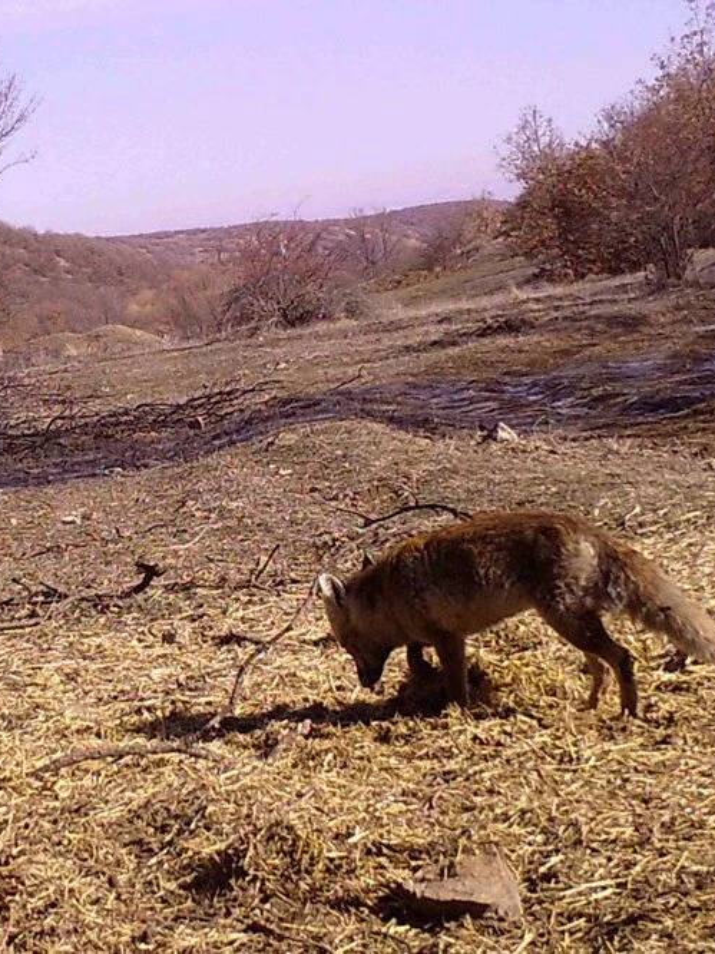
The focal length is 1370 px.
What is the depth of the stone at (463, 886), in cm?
431.2
